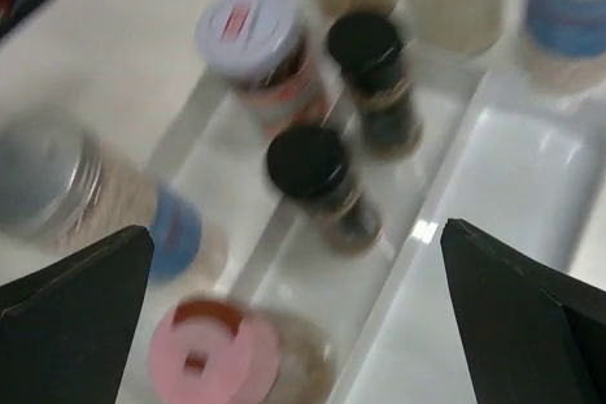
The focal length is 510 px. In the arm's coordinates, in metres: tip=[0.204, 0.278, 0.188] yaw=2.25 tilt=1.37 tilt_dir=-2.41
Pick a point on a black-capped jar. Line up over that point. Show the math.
Black-capped jar: pixel (308, 160)
Going straight down, the gripper lands at: (388, 335)
Offset right in the picture ≈ -0.013 m
Offset up in the picture ≈ 0.060 m
Picture right, in the arm's axes = (cos(yaw), sin(yaw)) = (cos(2.25), sin(2.25)) = (-0.628, 0.778)
Picture up, in the arm's axes = (-sin(yaw), cos(yaw)) = (-0.778, -0.628)
Move = offset right · picture right + offset up · picture up = -0.013 · (-0.628, 0.778) + 0.060 · (-0.778, -0.628) = (-0.039, -0.048) m
Target = tip + move = (0.204, 0.278) + (-0.039, -0.048) = (0.165, 0.230) m
Length of the move = √((-0.039)² + (-0.048)²) = 0.062 m
Lined up to begin with (within 0.02 m)? 0.062 ≥ 0.02, so no
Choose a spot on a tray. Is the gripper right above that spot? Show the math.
Tray: pixel (513, 160)
Going straight down, the gripper lands at: (388, 335)
Offset right in the picture ≈ 0.088 m
Offset up in the picture ≈ 0.099 m
Picture right, in the arm's axes = (cos(yaw), sin(yaw)) = (cos(2.25), sin(2.25)) = (-0.628, 0.778)
Picture up, in the arm's axes = (-sin(yaw), cos(yaw)) = (-0.778, -0.628)
Move = offset right · picture right + offset up · picture up = 0.088 · (-0.628, 0.778) + 0.099 · (-0.778, -0.628) = (-0.132, 0.006) m
Target = tip + move = (0.204, 0.278) + (-0.132, 0.006) = (0.072, 0.284) m
Length of the move = √((-0.132)² + 0.006²) = 0.132 m
Lined up (within 0.02 m)? 0.132 ≥ 0.02, so no
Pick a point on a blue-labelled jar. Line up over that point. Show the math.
Blue-labelled jar: pixel (48, 186)
Going straight down, the gripper lands at: (388, 335)
Offset right in the picture ≈ -0.114 m
Offset up in the picture ≈ 0.042 m
Picture right, in the arm's axes = (cos(yaw), sin(yaw)) = (cos(2.25), sin(2.25)) = (-0.628, 0.778)
Picture up, in the arm's axes = (-sin(yaw), cos(yaw)) = (-0.778, -0.628)
Move = offset right · picture right + offset up · picture up = -0.114 · (-0.628, 0.778) + 0.042 · (-0.778, -0.628) = (0.039, -0.115) m
Target = tip + move = (0.204, 0.278) + (0.039, -0.115) = (0.243, 0.163) m
Length of the move = √(0.039² + (-0.115)²) = 0.121 m
Lined up to begin with (within 0.02 m)? 0.121 ≥ 0.02, so no
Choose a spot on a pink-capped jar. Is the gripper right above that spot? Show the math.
Pink-capped jar: pixel (225, 359)
Going straight down, the gripper lands at: (388, 335)
Offset right in the picture ≈ -0.049 m
Offset up in the picture ≈ -0.024 m
Picture right, in the arm's axes = (cos(yaw), sin(yaw)) = (cos(2.25), sin(2.25)) = (-0.628, 0.778)
Picture up, in the arm's axes = (-sin(yaw), cos(yaw)) = (-0.778, -0.628)
Move = offset right · picture right + offset up · picture up = -0.049 · (-0.628, 0.778) + (-0.024) · (-0.778, -0.628) = (0.049, -0.023) m
Target = tip + move = (0.204, 0.278) + (0.049, -0.023) = (0.253, 0.255) m
Length of the move = √(0.049² + (-0.023)²) = 0.054 m
Lined up (within 0.02 m)? 0.054 ≥ 0.02, so no
